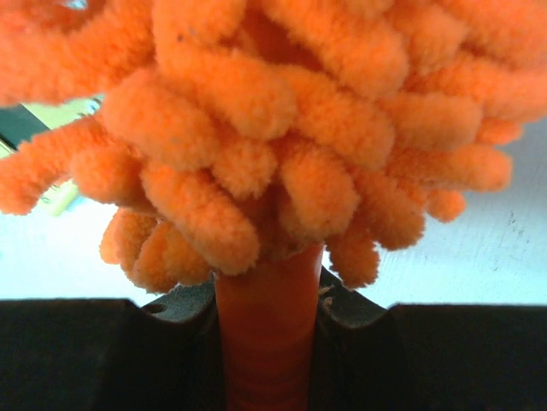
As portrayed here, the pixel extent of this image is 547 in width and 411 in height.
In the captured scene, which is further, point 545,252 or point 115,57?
point 545,252

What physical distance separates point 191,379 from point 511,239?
0.648 feet

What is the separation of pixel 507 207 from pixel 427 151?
15.6cm

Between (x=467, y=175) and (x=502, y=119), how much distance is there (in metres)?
0.012

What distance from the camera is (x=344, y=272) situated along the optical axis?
7.2cm

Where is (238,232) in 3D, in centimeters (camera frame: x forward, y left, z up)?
(5.7, 0.6, -0.4)

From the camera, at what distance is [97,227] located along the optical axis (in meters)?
0.195

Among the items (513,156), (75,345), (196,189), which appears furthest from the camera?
(513,156)

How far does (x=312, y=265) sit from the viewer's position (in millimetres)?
77

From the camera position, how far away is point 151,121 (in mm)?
51

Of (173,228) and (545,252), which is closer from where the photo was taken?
(173,228)

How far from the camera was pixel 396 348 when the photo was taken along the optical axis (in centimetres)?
3.7

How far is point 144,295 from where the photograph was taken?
0.693 ft

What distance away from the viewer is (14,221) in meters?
0.196

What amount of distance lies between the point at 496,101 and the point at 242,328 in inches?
2.79

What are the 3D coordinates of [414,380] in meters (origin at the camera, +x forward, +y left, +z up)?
(0.033, -0.014, -0.017)

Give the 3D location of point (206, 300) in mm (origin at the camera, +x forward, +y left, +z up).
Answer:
(87, 17, -23)

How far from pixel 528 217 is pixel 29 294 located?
302mm

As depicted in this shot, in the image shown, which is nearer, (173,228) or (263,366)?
(173,228)

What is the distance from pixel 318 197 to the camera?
5.7 centimetres

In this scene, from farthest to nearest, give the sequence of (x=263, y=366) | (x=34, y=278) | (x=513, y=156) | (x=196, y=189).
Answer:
(x=34, y=278) > (x=513, y=156) > (x=263, y=366) > (x=196, y=189)

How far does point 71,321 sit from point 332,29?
2.03 inches

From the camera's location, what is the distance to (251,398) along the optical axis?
9.1cm
